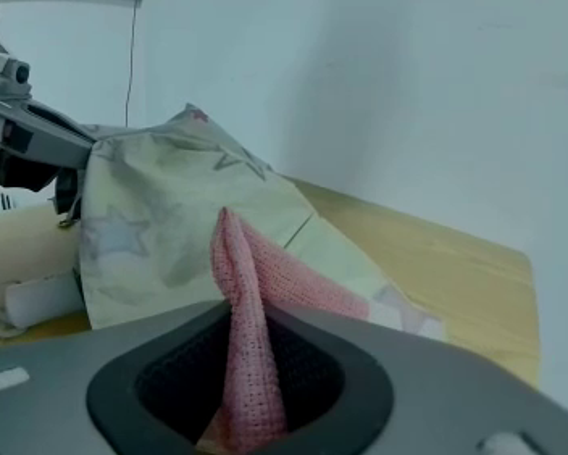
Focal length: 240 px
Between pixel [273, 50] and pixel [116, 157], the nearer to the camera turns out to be pixel [116, 157].
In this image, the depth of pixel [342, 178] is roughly 483 mm.
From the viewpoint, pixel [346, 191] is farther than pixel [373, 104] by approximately 100 mm.
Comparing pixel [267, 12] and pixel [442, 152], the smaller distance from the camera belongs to pixel [442, 152].
